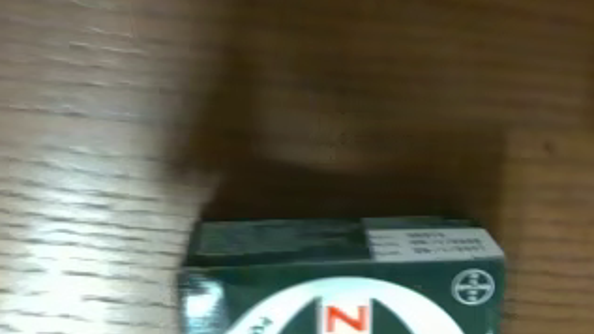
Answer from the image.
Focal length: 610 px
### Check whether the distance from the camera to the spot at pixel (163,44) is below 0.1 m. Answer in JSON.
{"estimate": false}

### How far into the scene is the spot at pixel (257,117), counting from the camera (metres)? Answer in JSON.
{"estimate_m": 0.13}

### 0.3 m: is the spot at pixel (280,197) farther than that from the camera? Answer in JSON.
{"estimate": false}

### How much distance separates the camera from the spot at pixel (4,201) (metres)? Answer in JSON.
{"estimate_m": 0.14}

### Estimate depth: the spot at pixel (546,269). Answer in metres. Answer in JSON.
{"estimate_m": 0.14}

